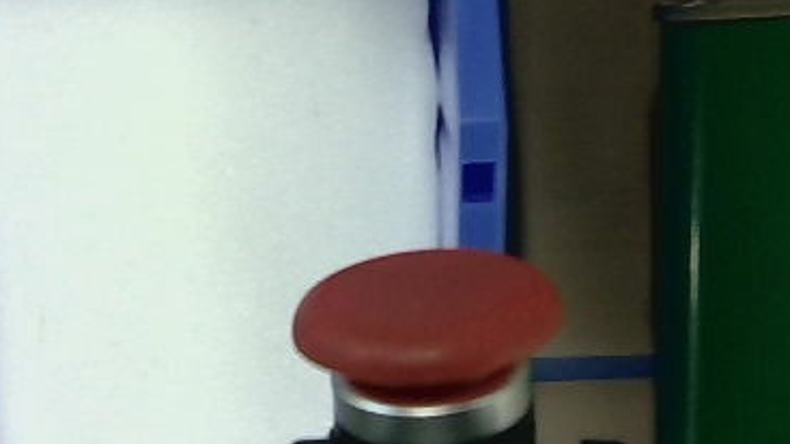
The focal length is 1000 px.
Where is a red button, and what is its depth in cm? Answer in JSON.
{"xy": [416, 324], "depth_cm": 14.1}
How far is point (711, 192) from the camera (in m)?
0.314
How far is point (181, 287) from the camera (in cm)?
36.3
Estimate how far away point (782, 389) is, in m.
0.325
